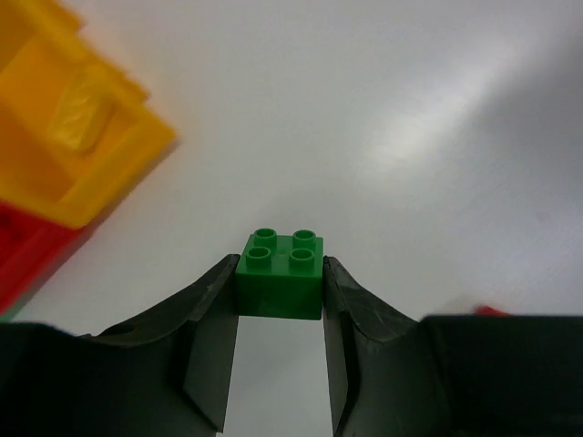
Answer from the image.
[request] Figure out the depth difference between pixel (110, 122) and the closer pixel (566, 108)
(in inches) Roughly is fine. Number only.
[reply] 2
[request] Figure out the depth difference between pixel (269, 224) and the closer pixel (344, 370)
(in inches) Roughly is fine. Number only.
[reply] 9
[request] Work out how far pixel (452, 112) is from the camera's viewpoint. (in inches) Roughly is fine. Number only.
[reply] 11
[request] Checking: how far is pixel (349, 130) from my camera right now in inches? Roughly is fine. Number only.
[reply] 11
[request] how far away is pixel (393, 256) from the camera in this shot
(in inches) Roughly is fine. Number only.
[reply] 12
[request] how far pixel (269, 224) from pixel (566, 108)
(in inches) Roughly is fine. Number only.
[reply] 10
